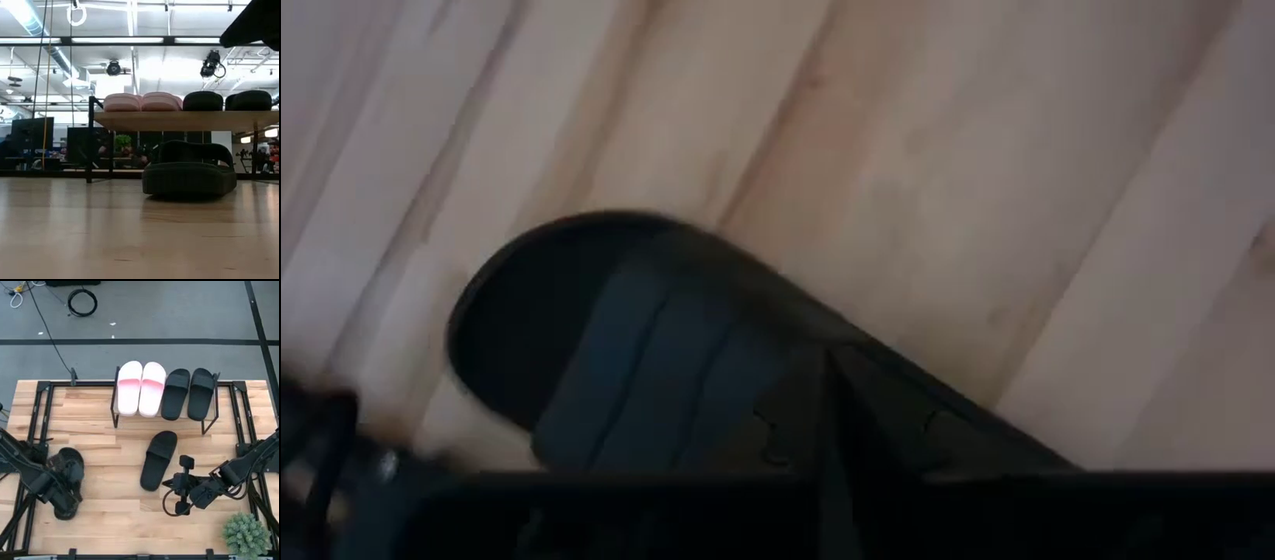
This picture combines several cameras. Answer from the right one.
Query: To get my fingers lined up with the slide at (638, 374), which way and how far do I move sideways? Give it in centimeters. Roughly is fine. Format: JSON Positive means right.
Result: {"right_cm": -6}
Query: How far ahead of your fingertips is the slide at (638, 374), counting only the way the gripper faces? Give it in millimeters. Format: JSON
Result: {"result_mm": 54}
